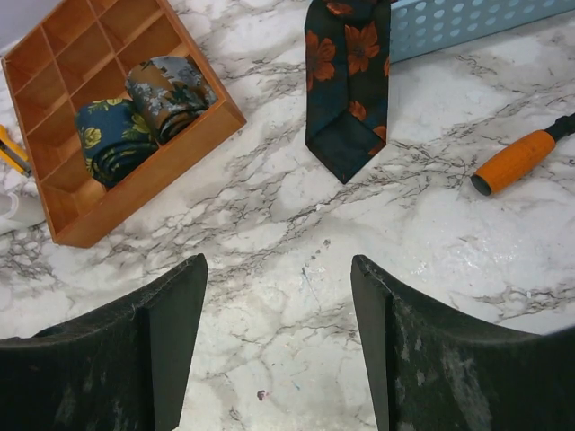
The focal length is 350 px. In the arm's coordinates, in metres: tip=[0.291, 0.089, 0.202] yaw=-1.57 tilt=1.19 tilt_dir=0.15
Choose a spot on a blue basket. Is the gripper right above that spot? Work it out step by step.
Blue basket: at (467, 28)
Going straight down, the gripper lands at: (357, 295)
Error right in the image ~ 0.121 m
Error up in the image ~ 0.229 m
Image right, in the arm's axes = (cos(yaw), sin(yaw)) = (cos(-1.57), sin(-1.57)) = (0.001, -1.000)
Image up, in the arm's axes = (-sin(yaw), cos(yaw)) = (1.000, 0.001)
Move = error right * image right + error up * image up = 0.121 * (0.001, -1.000) + 0.229 * (1.000, 0.001) = (0.229, -0.121) m
New position = tip + move = (0.291, 0.089) + (0.229, -0.121) = (0.520, -0.032) m
Distance to move = sqrt(0.229**2 + (-0.121)**2) = 0.259 m
Lined up (within 0.02 m)? 0.259 >= 0.02, so no
